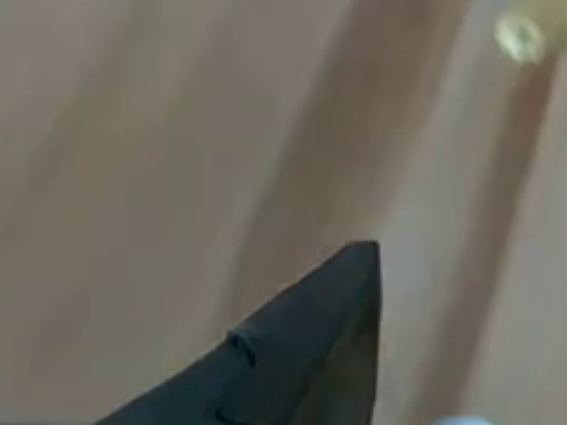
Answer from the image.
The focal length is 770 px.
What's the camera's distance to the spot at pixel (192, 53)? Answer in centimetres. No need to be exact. approx. 29 cm
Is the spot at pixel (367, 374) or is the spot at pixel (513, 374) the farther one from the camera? the spot at pixel (513, 374)
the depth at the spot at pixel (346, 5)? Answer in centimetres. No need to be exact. approx. 30 cm
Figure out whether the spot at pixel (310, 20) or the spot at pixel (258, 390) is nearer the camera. the spot at pixel (258, 390)
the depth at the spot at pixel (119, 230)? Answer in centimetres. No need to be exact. approx. 27 cm
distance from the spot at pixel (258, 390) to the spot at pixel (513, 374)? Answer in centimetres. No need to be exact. approx. 21 cm
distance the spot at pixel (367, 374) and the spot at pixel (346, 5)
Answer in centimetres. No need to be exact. approx. 23 cm
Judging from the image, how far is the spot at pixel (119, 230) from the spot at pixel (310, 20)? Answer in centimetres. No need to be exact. approx. 11 cm
